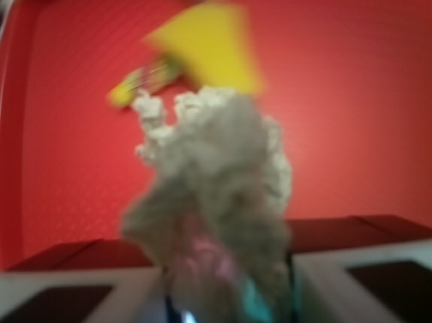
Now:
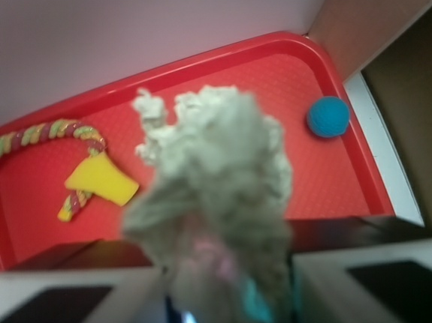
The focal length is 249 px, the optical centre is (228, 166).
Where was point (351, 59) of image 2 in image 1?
out of view
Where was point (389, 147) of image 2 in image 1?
out of view
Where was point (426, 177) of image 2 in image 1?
out of view
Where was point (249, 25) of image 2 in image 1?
out of view
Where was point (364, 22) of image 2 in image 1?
out of view
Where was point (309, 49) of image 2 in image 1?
out of view
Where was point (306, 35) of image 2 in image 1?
out of view
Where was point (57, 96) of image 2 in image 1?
out of view
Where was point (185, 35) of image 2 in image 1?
out of view
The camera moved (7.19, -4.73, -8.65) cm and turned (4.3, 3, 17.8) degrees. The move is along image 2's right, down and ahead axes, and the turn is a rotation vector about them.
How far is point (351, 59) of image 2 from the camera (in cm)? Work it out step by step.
Match in image 1: out of view, so can't triangulate
Depth: about 24.2 cm
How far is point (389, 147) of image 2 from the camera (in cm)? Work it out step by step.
Match in image 1: out of view, so can't triangulate
Depth: about 28.1 cm
